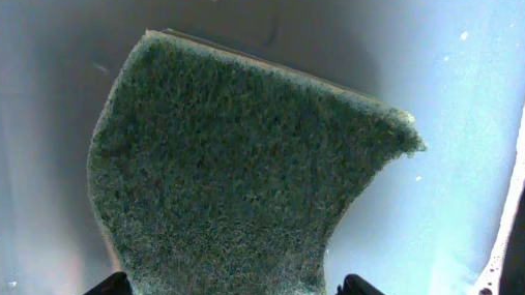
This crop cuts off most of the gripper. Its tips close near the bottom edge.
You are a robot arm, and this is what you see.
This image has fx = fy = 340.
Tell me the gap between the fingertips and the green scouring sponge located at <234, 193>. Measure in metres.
The gap from the gripper tips to the green scouring sponge located at <234, 193> is around 0.032 m.
